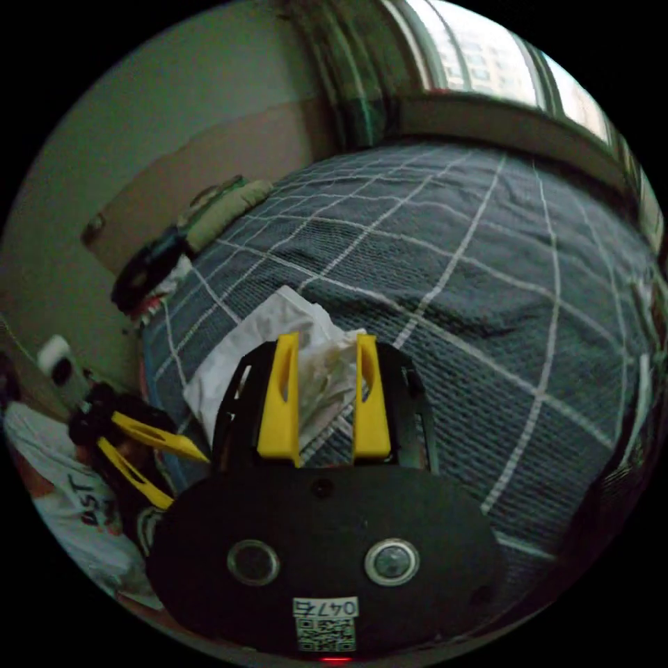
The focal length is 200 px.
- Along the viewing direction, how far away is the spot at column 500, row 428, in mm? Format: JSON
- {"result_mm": 153}
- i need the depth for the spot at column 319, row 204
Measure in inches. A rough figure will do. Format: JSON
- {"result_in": 21}
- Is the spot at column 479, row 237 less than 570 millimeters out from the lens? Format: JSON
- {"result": true}
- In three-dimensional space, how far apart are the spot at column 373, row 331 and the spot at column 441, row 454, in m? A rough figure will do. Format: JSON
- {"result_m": 0.17}
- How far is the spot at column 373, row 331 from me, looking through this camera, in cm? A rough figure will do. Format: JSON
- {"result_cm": 26}
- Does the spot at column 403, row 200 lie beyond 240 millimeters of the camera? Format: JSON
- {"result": true}
